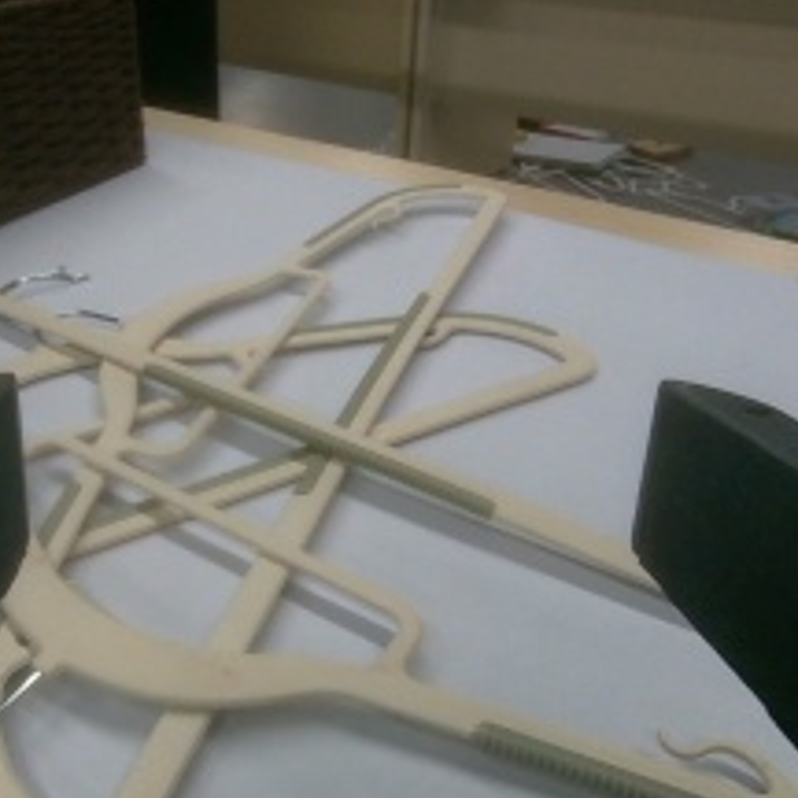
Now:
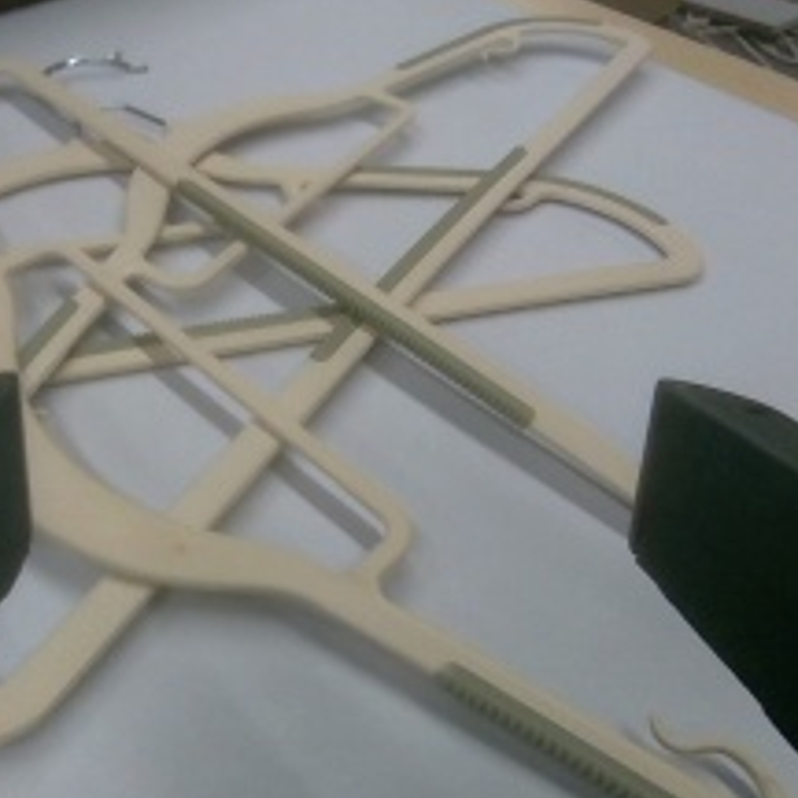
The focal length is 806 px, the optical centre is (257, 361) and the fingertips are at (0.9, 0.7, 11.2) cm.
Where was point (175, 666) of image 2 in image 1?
[242, 785]
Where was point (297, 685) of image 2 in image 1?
[356, 774]
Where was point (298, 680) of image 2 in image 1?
[356, 769]
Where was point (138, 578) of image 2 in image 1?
[195, 706]
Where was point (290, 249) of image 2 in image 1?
[253, 405]
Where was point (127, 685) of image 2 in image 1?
out of view
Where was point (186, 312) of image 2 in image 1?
[176, 476]
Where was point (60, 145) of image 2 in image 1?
[28, 353]
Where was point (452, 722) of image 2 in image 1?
[496, 778]
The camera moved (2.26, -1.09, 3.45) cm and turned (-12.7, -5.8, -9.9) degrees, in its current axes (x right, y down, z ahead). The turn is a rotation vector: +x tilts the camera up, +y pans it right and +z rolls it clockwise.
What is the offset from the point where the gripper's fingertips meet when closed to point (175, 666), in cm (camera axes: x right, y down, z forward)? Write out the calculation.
Same point in image 1: (242, 785)
Lens distortion: small
With the camera's turn undone = (242, 785) rotated by (12.7, 5.8, 9.9) degrees = (269, 577)
Disparity in x = 269 - 175 = 94 px
Pixels from centre = 269 - 257 = 12 px
Depth = (focal length × move right - pixels from centre × move ahead) / disparity = (806 × 2.26 - 12 × 3.45) / 94 = (1821.56 - 41.4) / 94 = 1780.16 / 94 = 18.9 cm
Right of the camera = (x - centre x) × depth / focal length = (175 - 257) × 18.9 / 806 = -1.9 cm
Down from the camera = (y - centre y) × depth / focal length = (666 - 361) × 18.9 / 806 = 7.2 cm
From the fingertips = (right, down, depth) - fingertips = (-1.9, 7.2, 18.9) - (0.9, 0.7, 11.2) = (-2.8, 6.5, 7.7) cm
Between the fingers? no
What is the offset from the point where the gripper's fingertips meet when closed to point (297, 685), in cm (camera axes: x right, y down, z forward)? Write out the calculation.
Same point in image 1: (356, 774)
Lens distortion: small
With the camera's turn undone = (356, 774) rotated by (12.7, 5.8, 9.9) degrees = (375, 589)
Disparity in y = 589 - 685 = -96 px
Pixels from centre = 589 - 361 = 228 px
Depth = (focal length × move down - pixels from centre × move ahead) / disparity = (806 × (-1.09) - 228 × 3.45) / (-96) = (-878.54 - 786.6) / (-96) = -1665.14 / (-96) = 17.3 cm
Right of the camera = (x - centre x) × depth / focal length = (297 - 257) × 17.3 / 806 = 0.9 cm
Down from the camera = (y - centre y) × depth / focal length = (685 - 361) × 17.3 / 806 = 7.0 cm
From the fingertips = (right, down, depth) - fingertips = (0.9, 7.0, 17.3) - (0.9, 0.7, 11.2) = (0.0, 6.3, 6.1) cm
Between the fingers? no
